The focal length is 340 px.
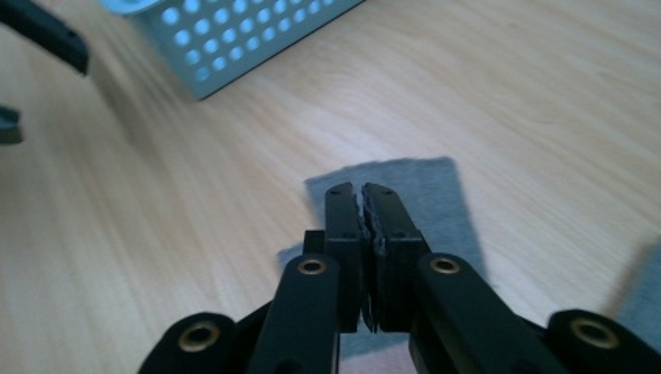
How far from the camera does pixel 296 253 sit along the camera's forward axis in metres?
0.195

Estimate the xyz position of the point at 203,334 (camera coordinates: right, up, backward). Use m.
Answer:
(-0.021, -0.025, -0.057)

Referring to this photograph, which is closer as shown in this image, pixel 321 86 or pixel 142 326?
pixel 142 326

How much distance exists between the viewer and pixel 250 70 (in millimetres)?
274

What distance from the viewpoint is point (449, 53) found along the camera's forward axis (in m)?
0.262

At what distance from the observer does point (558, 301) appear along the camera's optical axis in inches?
6.70

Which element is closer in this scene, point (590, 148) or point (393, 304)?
point (393, 304)

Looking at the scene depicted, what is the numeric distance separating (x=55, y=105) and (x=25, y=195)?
0.086 meters

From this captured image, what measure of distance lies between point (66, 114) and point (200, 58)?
0.429 feet

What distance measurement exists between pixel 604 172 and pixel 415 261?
19.6 centimetres

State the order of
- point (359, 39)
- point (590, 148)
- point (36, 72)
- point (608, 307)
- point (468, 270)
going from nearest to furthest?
point (468, 270) < point (608, 307) < point (590, 148) < point (359, 39) < point (36, 72)

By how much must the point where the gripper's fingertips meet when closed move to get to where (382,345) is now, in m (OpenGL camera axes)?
(0.017, -0.072, -0.055)

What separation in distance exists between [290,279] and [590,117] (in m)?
0.246

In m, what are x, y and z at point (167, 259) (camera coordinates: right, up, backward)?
(-0.097, -0.044, -0.203)

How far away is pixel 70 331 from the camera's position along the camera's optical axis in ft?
0.617

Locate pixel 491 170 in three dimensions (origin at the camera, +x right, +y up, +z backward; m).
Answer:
(0.100, 0.010, -0.209)

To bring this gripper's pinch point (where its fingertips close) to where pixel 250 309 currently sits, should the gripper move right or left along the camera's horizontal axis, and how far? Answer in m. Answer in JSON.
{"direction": "left", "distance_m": 0.052}

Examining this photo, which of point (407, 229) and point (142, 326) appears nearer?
point (407, 229)

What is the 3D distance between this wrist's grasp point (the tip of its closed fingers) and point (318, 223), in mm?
94

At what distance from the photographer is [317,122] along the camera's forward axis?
0.793ft

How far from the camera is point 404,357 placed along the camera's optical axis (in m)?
0.165

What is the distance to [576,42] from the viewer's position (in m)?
0.255

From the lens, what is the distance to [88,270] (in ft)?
0.671

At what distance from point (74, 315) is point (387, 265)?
20.6 cm

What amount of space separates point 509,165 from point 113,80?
1.034 ft

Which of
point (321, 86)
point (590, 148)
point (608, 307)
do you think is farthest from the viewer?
point (321, 86)

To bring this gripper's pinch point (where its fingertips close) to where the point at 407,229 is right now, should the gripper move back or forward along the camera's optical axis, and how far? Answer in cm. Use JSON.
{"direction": "back", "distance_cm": 3.6}
